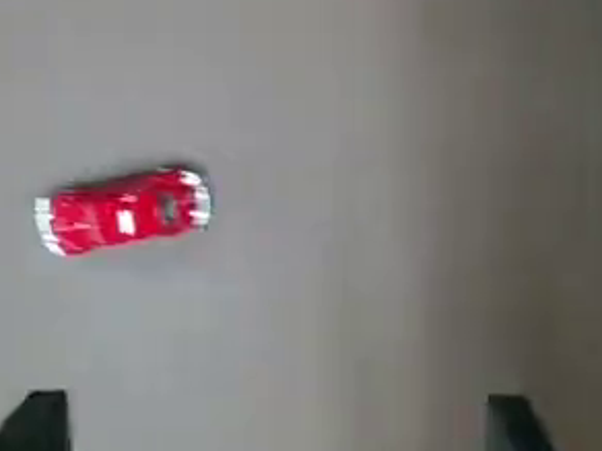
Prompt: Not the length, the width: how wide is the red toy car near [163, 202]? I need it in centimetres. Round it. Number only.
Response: 4

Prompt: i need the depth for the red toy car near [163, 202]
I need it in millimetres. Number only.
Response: 551

